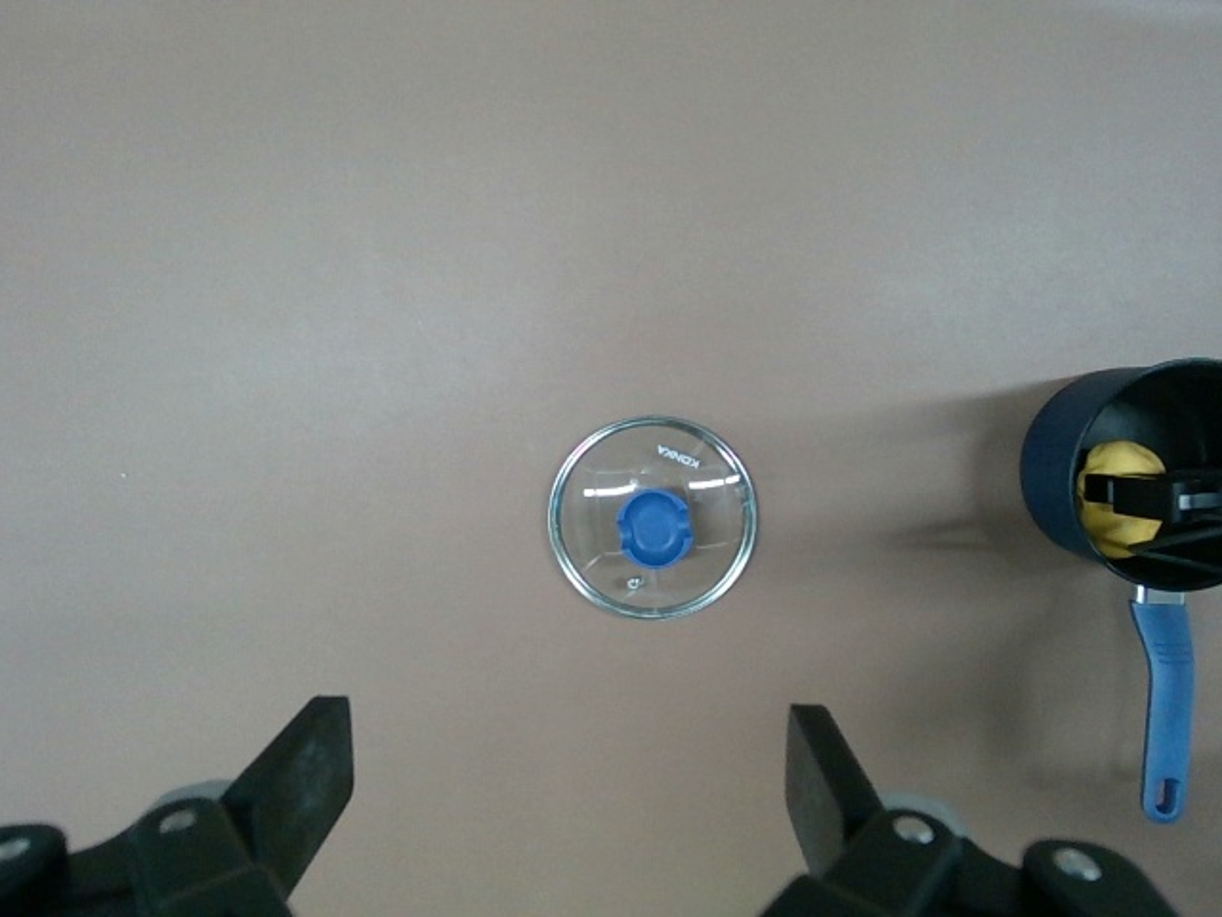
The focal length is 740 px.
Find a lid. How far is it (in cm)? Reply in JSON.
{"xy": [653, 518], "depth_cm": 56.9}
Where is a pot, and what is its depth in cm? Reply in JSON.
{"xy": [1070, 459], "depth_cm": 53.3}
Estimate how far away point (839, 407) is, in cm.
61.1
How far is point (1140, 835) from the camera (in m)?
0.646
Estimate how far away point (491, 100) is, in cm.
58.9
